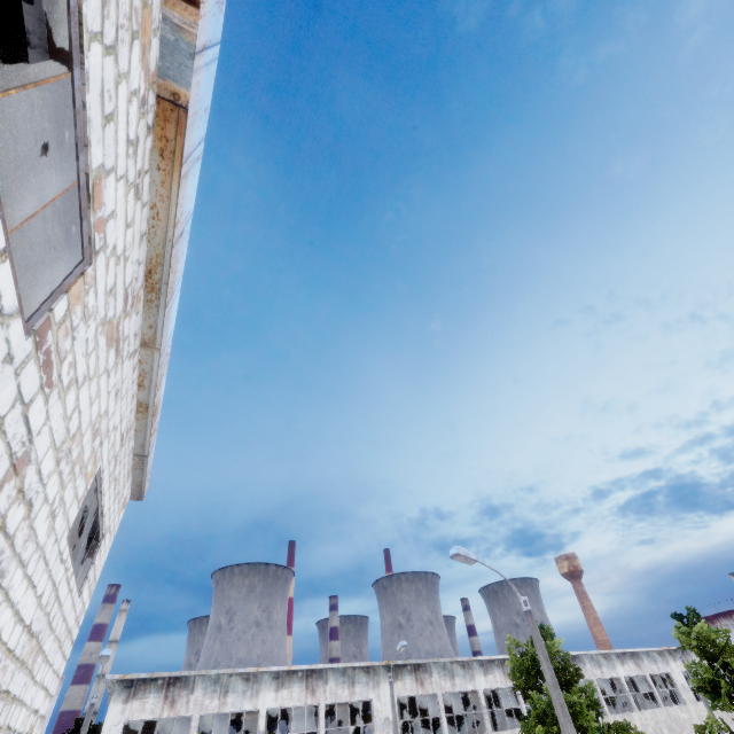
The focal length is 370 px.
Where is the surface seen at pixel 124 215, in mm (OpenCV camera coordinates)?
(-2440, -1528, 3691)

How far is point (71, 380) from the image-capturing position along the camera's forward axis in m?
3.48

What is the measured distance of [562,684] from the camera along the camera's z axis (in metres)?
15.6

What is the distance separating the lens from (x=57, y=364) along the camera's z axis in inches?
122

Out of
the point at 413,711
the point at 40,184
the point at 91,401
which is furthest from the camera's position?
the point at 413,711

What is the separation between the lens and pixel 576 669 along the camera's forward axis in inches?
638

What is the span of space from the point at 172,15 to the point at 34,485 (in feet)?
14.4

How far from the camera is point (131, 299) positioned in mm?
4719

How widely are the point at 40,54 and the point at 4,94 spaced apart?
2.82 metres

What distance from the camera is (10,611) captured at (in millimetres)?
3527

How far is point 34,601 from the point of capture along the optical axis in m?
4.14

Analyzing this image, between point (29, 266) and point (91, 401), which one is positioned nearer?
point (91, 401)

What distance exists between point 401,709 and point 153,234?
65.7 m

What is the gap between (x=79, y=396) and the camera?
12.5ft

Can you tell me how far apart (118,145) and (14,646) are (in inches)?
203

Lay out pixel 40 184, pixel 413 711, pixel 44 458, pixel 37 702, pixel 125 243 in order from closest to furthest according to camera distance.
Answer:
1. pixel 44 458
2. pixel 125 243
3. pixel 40 184
4. pixel 37 702
5. pixel 413 711

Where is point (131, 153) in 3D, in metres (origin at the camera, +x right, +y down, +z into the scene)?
(-2.21, -2.01, 3.45)

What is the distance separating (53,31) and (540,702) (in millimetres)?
22773

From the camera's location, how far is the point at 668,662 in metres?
40.6

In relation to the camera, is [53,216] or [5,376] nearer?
[5,376]

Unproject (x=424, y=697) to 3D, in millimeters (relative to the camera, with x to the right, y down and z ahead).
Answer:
(6584, 37612, 41719)

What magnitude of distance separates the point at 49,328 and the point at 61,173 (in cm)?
114

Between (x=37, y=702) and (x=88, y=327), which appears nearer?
(x=88, y=327)
